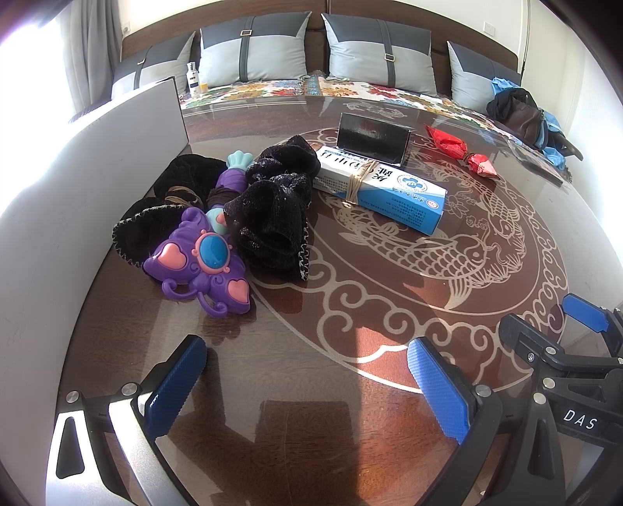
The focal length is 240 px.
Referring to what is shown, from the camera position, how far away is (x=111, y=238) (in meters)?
0.15

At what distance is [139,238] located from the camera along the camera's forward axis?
4.57 inches

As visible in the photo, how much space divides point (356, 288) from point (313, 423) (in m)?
0.08

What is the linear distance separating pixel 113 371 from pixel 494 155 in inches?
21.57

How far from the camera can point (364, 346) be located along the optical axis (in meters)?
0.11

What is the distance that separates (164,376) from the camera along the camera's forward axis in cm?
7.3

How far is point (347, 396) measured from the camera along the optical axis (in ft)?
0.33

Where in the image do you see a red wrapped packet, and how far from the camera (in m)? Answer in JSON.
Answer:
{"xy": [460, 152], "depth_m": 0.231}

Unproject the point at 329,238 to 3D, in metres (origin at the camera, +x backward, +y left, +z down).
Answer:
(-0.157, -0.016, -0.021)

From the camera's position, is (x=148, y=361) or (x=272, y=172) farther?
(x=272, y=172)

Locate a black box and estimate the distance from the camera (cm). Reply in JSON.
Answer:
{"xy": [372, 142], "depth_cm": 16.6}

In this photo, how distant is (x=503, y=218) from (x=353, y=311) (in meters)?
0.20

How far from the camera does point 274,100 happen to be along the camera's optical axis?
14.66 inches

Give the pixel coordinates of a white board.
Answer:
(97,175)

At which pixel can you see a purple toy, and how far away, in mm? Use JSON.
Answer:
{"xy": [201, 263], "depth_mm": 103}

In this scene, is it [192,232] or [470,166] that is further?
[470,166]

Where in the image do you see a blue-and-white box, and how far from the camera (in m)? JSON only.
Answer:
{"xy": [382, 189], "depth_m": 0.152}

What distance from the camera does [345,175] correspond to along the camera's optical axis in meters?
0.16

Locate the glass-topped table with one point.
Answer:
[351, 389]

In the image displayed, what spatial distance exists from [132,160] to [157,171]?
0.145 feet

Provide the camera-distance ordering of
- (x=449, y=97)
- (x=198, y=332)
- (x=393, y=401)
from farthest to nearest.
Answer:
(x=449, y=97) → (x=198, y=332) → (x=393, y=401)

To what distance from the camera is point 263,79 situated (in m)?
0.82

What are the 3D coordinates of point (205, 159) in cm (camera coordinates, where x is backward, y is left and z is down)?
(-15.0, 7.2, -8.0)
